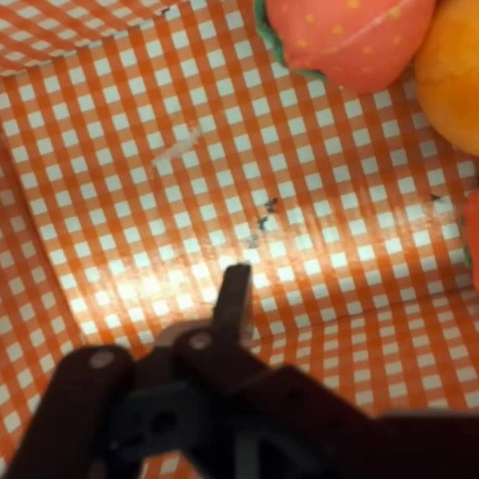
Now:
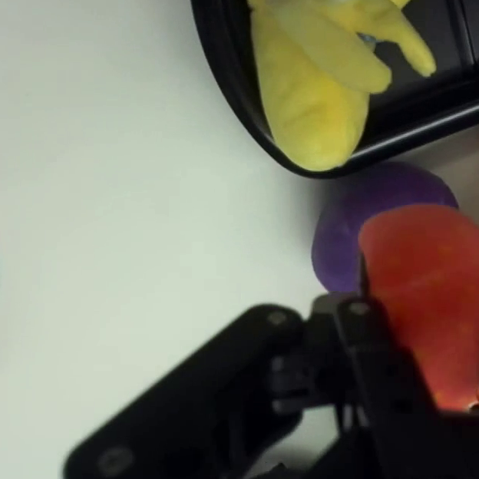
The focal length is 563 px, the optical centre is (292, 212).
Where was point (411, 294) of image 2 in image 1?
moved
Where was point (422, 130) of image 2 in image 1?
out of view
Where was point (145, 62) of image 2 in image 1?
out of view
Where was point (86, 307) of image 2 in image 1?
out of view
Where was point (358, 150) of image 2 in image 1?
out of view
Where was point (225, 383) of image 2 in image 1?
on the gripper
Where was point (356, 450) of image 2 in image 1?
on the gripper
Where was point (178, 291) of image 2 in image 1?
out of view
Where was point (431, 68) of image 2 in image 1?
out of view
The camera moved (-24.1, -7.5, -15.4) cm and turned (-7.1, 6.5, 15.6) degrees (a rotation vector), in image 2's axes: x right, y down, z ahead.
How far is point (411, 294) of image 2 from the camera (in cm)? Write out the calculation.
In image 1: it moved, so can't triangulate
Estimated depth ≈ 13.3 cm
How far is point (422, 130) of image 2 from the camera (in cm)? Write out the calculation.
In image 1: out of view, so can't triangulate
Estimated depth ≈ 29.7 cm
